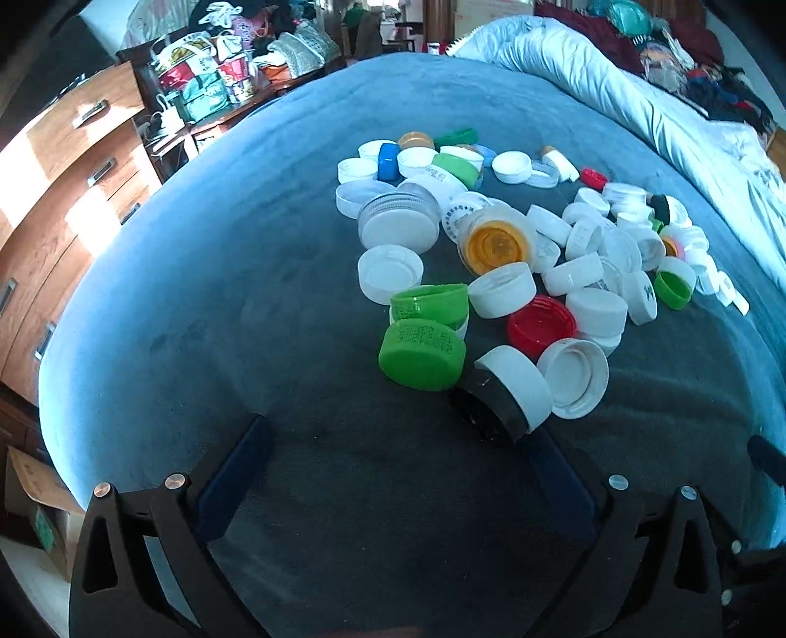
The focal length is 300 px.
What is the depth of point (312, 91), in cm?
40.6
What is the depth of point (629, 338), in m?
0.128
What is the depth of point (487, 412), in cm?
9.2
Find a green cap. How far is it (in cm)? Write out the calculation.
Position in the image: (421, 353)
Edges: (383, 342), (463, 366)
Size in the image = √((463 - 383)² + (366 - 342)²) = 84 px
Actual size ≈ 2.8 cm
Distance = focal length · actual size / size in the image = 300 · 2.8 / 84 = 10.0 cm
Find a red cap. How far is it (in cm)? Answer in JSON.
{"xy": [544, 322], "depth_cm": 12.3}
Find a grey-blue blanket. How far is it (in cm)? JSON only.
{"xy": [225, 304], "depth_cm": 14.4}
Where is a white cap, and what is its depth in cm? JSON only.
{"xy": [574, 368], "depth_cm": 10.7}
